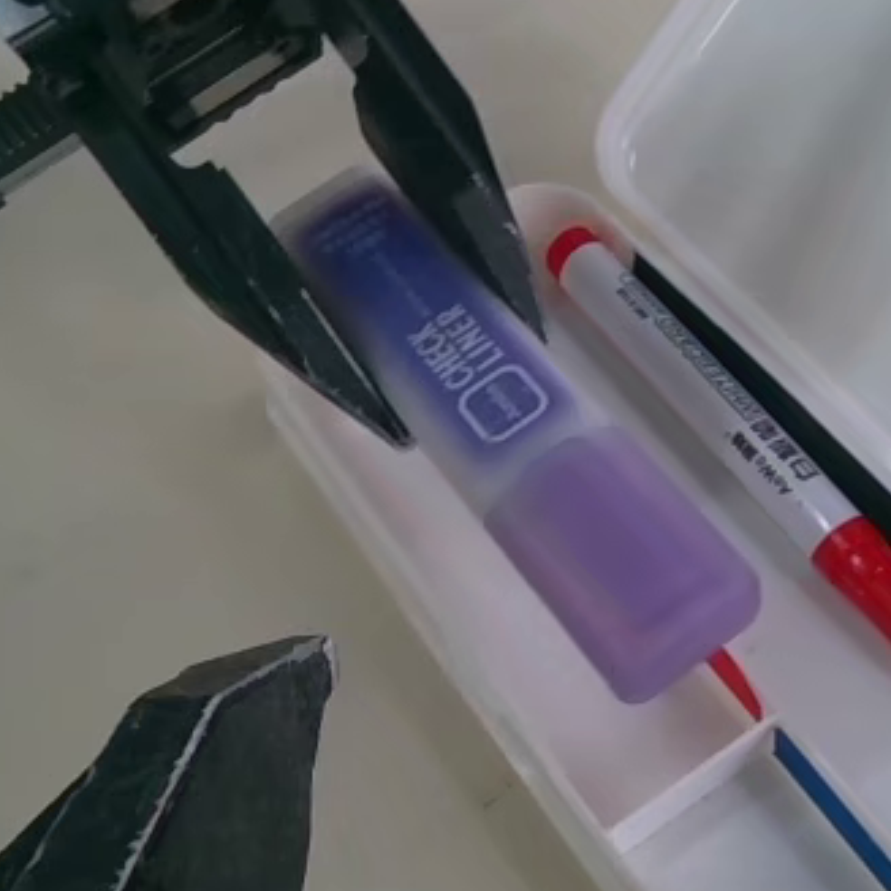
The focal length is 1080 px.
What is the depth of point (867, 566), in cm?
20.0
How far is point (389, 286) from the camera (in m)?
0.176
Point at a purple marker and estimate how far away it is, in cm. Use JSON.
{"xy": [647, 585], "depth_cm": 14.8}
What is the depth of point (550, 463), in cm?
15.7
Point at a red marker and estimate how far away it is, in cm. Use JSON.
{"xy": [786, 482], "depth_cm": 21.0}
